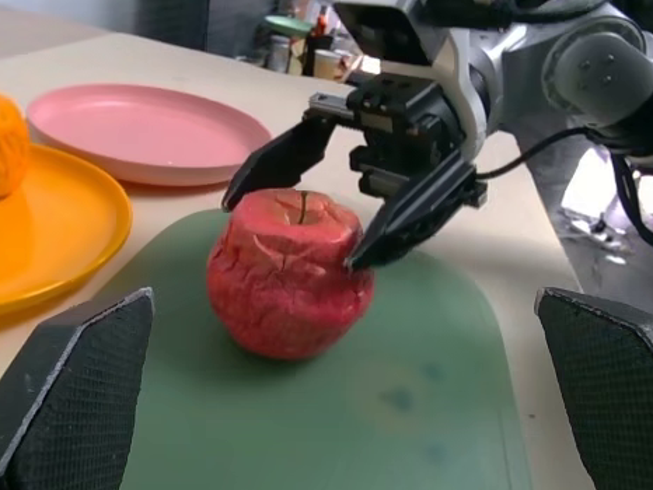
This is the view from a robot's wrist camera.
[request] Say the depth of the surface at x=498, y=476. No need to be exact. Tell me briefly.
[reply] The depth is 22cm.
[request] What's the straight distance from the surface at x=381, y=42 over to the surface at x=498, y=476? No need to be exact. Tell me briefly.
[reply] Somewhere around 20cm.
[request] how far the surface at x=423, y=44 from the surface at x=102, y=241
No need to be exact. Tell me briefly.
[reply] Roughly 20cm in a straight line.
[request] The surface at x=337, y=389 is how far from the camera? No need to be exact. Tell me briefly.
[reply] The surface at x=337, y=389 sits about 24cm away.
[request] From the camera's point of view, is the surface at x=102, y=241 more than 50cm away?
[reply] No.
